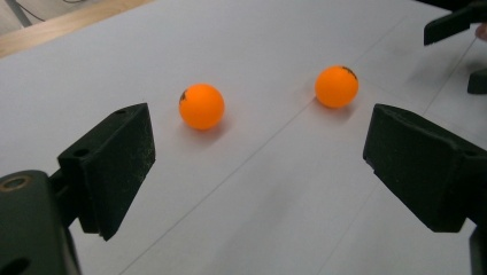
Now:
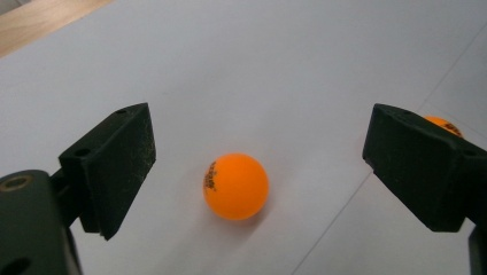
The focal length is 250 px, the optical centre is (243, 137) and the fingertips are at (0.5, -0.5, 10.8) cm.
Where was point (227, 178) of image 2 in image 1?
[194, 93]
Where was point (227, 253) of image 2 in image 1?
[194, 154]
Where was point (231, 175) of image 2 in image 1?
[198, 92]
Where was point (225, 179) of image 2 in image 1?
[193, 94]
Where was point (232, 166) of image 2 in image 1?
[199, 88]
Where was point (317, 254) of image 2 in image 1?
[260, 155]
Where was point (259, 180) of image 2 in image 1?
[218, 101]
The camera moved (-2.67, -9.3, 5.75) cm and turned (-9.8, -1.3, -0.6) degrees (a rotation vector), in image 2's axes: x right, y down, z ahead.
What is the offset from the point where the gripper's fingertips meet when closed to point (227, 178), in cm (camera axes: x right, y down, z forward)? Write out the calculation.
Same point in image 1: (194, 93)
Lens distortion: small
Without the rotation = (194, 93) rotated by (9.8, 1.3, 0.6) degrees = (198, 47)
Parallax in y = 47 − 178 = -131 px
Pixels from centre = 47 − 137 = -90 px
Depth = (focal length × move down − pixels from centre × move ahead) / parallax = (250 × (-9.3) − (-90) × 5.75) / (-131) = (-2325 − (-517.5)) / (-131) = -1807.5 / (-131) = 13.8 cm
Right of the camera = (x − centre x) × depth / focal length = (227 − 243) × 13.8 / 250 = -0.9 cm
Down from the camera = (y − centre y) × depth / focal length = (178 − 137) × 13.8 / 250 = 2.3 cm
From the fingertips = (right, down, depth) − fingertips = (-0.9, 2.3, 13.8) − (0.5, -0.5, 10.8) = (-1.4, 2.8, 3.0) cm
Would the fingertips close on that exact spot? no
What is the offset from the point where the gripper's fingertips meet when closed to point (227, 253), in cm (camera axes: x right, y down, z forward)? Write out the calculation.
Same point in image 1: (194, 154)
Lens distortion: small
Without the rotation = (194, 154) rotated by (9.8, 1.3, 0.6) degrees = (200, 111)
Parallax in y = 111 − 253 = -142 px
Pixels from centre = 111 − 137 = -26 px
Depth = (focal length × move down − pixels from centre × move ahead) / parallax = (250 × (-9.3) − (-26) × 5.75) / (-142) = (-2325 − (-149.5)) / (-142) = -2175.5 / (-142) = 15.3 cm
Right of the camera = (x − centre x) × depth / focal length = (227 − 243) × 15.3 / 250 = -1.0 cm
Down from the camera = (y − centre y) × depth / focal length = (253 − 137) × 15.3 / 250 = 7.1 cm
From the fingertips = (right, down, depth) − fingertips = (-1.0, 7.1, 15.3) − (0.5, -0.5, 10.8) = (-1.5, 7.6, 4.5) cm
Would the fingertips close on that exact spot? no
